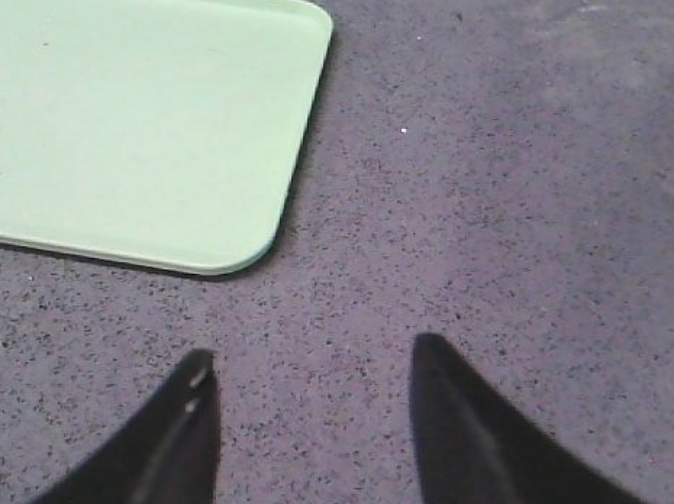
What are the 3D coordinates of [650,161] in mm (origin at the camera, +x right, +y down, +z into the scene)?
(193, -56, 449)

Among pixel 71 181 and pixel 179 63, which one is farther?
pixel 179 63

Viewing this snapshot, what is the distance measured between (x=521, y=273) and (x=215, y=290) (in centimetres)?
16.0

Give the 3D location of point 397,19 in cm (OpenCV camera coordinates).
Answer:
(4.7, -17.9, 54.2)

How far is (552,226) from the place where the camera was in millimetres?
406

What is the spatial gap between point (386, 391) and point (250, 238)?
11.0cm

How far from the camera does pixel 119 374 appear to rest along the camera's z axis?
32.5cm

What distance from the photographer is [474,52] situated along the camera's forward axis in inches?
20.35

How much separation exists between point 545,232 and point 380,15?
0.238 m

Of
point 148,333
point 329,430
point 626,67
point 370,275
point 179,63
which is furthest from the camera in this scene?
point 626,67

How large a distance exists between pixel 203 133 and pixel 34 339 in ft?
0.534

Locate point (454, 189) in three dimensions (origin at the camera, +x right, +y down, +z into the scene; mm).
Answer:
(69, -37, 420)

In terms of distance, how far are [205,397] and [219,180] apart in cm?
32.0

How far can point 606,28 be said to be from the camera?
551 millimetres

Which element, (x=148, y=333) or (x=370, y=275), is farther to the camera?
(x=370, y=275)

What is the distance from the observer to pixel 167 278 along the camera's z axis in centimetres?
36.2

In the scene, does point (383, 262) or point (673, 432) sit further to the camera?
point (383, 262)

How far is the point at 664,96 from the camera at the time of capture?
495 millimetres

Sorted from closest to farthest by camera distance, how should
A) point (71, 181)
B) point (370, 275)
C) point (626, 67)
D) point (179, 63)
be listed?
point (370, 275) → point (71, 181) → point (179, 63) → point (626, 67)

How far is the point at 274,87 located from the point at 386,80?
0.078 metres

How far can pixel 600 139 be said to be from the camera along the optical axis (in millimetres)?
460

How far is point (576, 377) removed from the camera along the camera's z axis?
34.2 centimetres

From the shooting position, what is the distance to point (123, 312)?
13.64 inches
